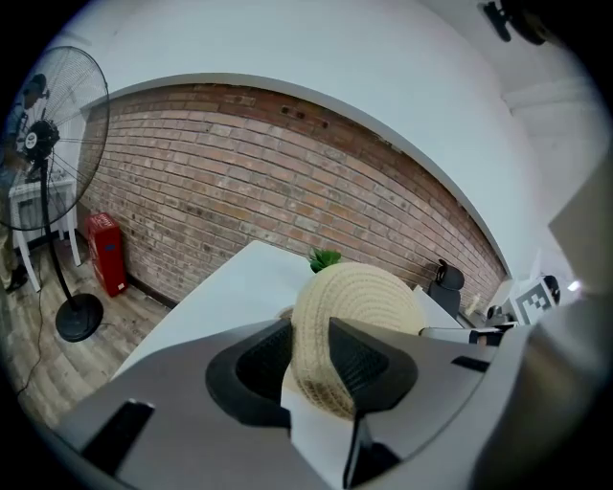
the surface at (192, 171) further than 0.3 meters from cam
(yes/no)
yes
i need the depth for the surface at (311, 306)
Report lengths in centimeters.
roughly 11.0 centimeters
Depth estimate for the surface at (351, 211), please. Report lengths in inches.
roughly 26.6 inches
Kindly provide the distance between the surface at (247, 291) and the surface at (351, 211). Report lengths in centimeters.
roughly 56.7 centimeters
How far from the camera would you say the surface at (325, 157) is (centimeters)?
roughly 58.9 centimeters
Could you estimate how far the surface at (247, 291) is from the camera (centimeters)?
roughly 35.8 centimeters
